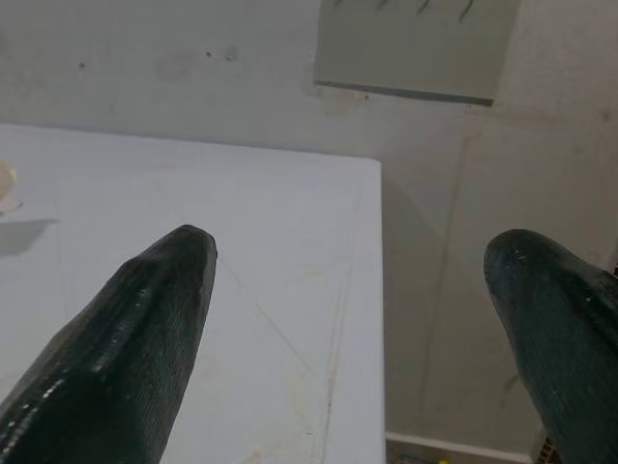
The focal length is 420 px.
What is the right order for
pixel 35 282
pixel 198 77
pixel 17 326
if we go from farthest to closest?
1. pixel 198 77
2. pixel 35 282
3. pixel 17 326

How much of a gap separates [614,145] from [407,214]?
355 mm

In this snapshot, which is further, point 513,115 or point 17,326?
point 513,115

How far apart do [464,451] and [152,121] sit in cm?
96.3

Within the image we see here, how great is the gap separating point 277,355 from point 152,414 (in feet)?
0.63

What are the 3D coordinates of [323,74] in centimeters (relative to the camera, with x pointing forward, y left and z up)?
(71.7, -2.5, 27.3)

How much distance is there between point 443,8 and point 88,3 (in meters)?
0.65

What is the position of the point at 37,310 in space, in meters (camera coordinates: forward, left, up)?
(0.273, 0.174, -0.050)

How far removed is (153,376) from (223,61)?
77.9 centimetres

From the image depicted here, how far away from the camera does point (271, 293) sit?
1.035ft

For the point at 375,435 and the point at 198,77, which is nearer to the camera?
the point at 375,435

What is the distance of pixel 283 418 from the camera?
8.31 inches

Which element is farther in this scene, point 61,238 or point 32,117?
point 32,117

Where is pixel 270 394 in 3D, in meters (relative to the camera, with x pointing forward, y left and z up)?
(0.225, 0.020, -0.086)

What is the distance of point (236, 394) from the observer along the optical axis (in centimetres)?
22.4

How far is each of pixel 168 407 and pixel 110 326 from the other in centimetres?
2.1

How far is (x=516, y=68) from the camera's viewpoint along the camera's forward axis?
66.1cm

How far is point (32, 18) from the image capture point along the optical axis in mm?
814

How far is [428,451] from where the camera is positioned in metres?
0.95

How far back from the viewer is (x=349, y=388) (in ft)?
0.77

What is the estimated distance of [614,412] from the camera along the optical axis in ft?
0.20

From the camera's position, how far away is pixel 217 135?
0.81 meters

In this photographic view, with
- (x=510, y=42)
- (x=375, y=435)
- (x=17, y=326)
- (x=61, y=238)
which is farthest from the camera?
(x=510, y=42)
